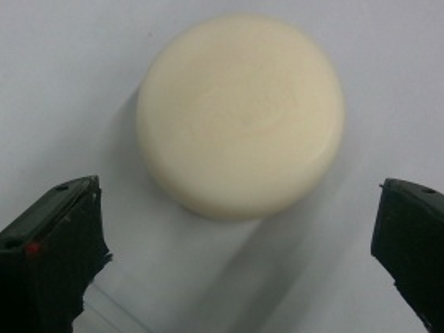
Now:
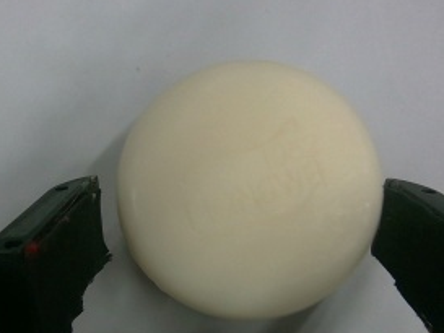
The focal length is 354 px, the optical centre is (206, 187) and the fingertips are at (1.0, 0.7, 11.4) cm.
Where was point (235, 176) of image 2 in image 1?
[226, 102]
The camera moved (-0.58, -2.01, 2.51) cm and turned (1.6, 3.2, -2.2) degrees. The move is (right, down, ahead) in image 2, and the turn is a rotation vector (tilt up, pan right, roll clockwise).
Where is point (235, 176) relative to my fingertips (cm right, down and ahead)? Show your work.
In image 1: (226, 102)
Lens distortion: small
Corrected for the turn = (226, 102) rotated by (-1.6, -3.2, 2.2) degrees = (209, 113)
Shift in y = 113 - 176 = -63 px
Pixels from centre = 113 - 187 = -74 px
Depth = (focal length × move down - pixels from centre × move ahead) / shift = (354 × (-2.01) - (-74) × 2.51) / (-63) = (-711.54 - (-185.74)) / (-63) = -525.8 / (-63) = 8.3 cm
Right of the camera = (x - centre x) × depth / focal length = (235 - 206) × 8.3 / 354 = 0.7 cm
Down from the camera = (y - centre y) × depth / focal length = (176 - 187) × 8.3 / 354 = -0.3 cm
From the fingertips = (right, down, depth) - fingertips = (0.7, -0.3, 8.3) - (1.0, 0.7, 11.4) = (-0.3, -1.0, -3.1) cm
Is that point where the fingertips would close? no
